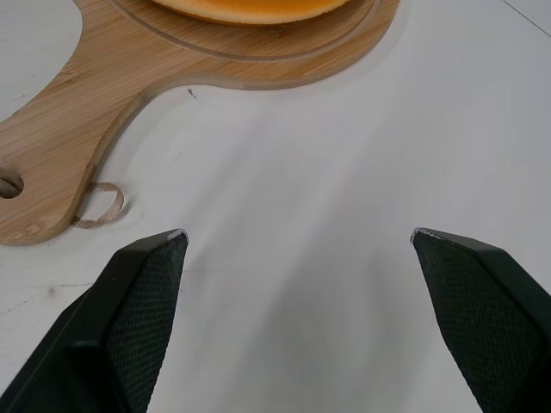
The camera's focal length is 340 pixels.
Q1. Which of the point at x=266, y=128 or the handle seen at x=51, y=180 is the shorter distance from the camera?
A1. the handle seen at x=51, y=180

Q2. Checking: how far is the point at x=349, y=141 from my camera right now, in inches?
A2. 6.4 in

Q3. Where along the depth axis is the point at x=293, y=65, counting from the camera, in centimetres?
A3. 15.7 cm

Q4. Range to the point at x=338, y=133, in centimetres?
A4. 16.2 cm

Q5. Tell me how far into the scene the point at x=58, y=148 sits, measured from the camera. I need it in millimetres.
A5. 133 mm

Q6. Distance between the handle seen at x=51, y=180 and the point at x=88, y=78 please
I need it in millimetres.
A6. 46 mm

